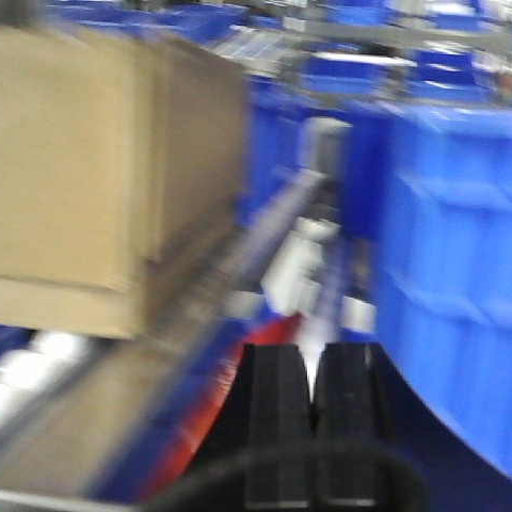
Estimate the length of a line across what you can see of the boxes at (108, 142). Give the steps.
True size ≈ 19.0 cm
Endpoints: (108, 34), (108, 336)
Size in the image = 336 - 34 = 302 px
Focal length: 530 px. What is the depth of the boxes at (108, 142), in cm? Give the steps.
Distance from the camera = focal length × true size / size in the image = 530 × 19.0 / 302 = 33.3 cm
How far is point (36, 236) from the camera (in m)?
0.343
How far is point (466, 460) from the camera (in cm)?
7.6
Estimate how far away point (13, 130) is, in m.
0.328
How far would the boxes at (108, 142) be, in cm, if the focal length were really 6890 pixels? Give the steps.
Distance from the camera = focal length × true size / size in the image = 6890 × 19.0 / 302 = 433.5 cm
